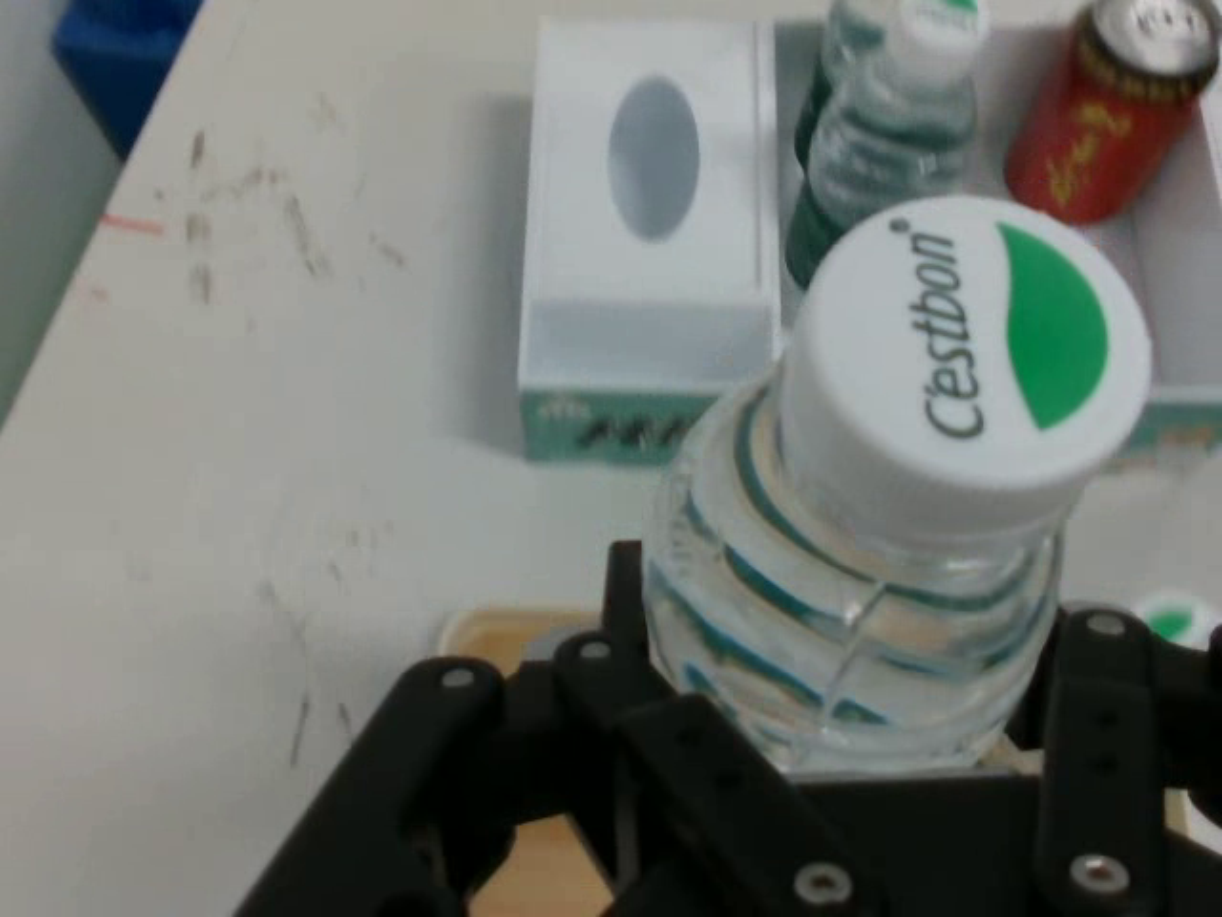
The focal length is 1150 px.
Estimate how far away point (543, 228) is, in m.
0.484
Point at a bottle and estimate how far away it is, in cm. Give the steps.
Position in the image: (898, 125)
Edges: (819, 125), (965, 165)
Apparent span = √((965 − 819)² + (165 − 125)²) = 151 px
True span ≈ 5.7 cm
Depth = focal length × true span / apparent span = 1150 × 5.7 / 151 = 43.4 cm
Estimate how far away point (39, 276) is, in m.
0.722
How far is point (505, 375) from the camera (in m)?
0.545
